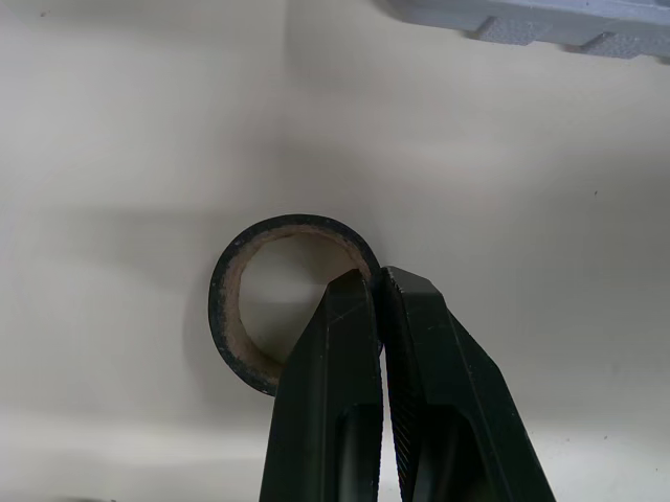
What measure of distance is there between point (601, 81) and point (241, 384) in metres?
0.114

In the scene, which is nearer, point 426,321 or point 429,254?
point 426,321

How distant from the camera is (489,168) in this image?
3.94 inches

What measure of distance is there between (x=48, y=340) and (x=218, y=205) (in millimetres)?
53

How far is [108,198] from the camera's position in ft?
0.321

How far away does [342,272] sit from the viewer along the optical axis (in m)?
0.099

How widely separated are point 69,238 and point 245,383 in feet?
0.180

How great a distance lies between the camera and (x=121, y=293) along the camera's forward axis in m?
0.098

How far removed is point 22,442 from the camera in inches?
3.96

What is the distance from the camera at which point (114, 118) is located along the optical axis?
0.097m

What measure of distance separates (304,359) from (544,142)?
0.079m

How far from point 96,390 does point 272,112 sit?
0.080m

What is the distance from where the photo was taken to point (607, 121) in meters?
0.100

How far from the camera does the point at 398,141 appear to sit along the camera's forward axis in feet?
0.324

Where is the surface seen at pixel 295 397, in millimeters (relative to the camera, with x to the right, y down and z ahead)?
(-6, 22, 61)

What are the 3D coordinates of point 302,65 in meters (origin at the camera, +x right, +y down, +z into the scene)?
(-0.008, -0.044, 0.097)

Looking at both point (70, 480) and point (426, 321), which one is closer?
point (426, 321)

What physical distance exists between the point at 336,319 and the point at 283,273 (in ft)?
0.099

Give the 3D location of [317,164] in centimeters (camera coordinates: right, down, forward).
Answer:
(-0.4, -2.0, 9.8)

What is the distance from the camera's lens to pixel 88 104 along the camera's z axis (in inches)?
3.82

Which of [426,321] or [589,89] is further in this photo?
[589,89]
